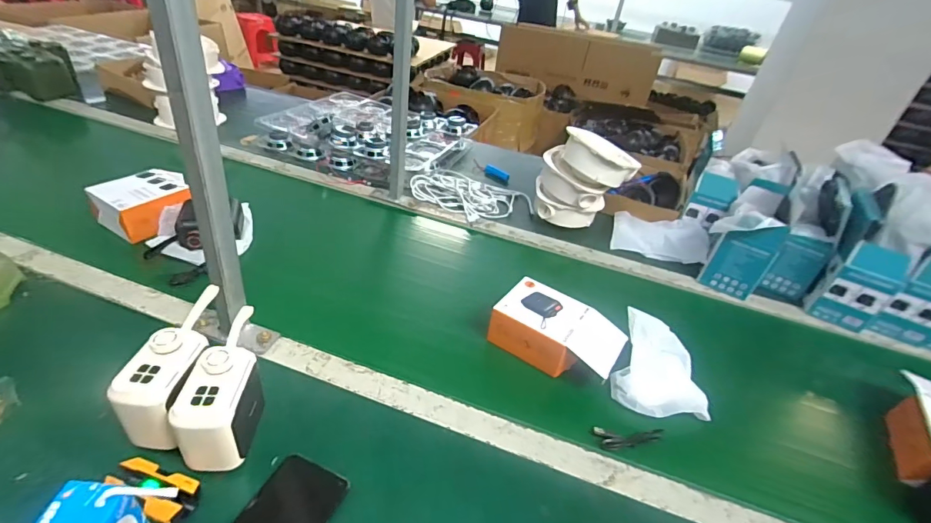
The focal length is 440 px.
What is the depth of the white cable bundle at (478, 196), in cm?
95.2
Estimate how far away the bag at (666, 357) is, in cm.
57.0
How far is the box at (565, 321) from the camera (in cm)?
61.0
